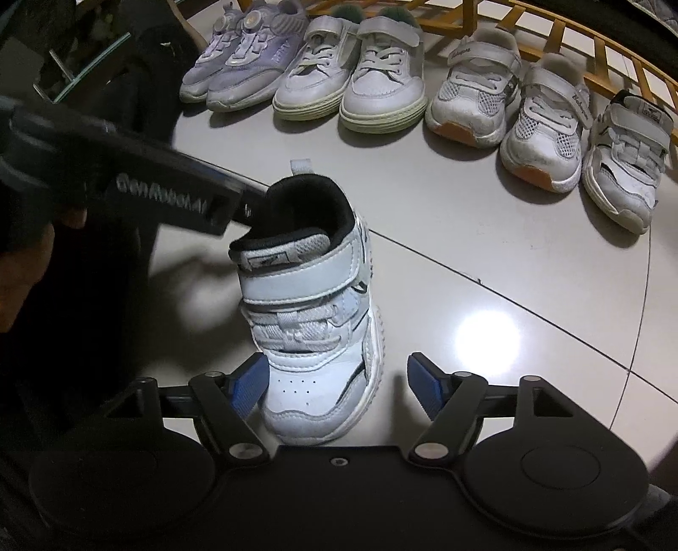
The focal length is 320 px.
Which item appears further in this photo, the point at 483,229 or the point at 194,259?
the point at 194,259

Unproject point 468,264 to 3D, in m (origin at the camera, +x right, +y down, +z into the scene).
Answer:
(0.089, -0.014, 0.208)

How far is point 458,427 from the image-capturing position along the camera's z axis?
65 mm

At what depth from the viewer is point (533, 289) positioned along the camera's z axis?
19.1 cm

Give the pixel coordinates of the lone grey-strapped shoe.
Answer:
(626, 156)

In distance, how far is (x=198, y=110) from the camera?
35.7cm

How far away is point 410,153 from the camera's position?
0.830 ft

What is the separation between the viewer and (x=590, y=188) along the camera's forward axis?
192 mm

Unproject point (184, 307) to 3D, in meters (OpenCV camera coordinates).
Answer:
(-0.128, 0.019, 0.239)

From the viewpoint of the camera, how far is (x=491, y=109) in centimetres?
20.8

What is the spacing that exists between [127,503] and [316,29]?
14.30 inches

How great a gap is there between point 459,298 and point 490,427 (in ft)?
0.28

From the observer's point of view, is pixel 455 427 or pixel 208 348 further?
pixel 208 348

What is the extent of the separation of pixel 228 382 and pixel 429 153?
239 millimetres

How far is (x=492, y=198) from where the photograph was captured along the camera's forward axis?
0.22 m

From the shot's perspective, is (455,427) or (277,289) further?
(277,289)

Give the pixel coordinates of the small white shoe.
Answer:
(313,305)

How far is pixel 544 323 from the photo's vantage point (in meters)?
0.18

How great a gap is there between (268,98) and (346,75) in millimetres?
98
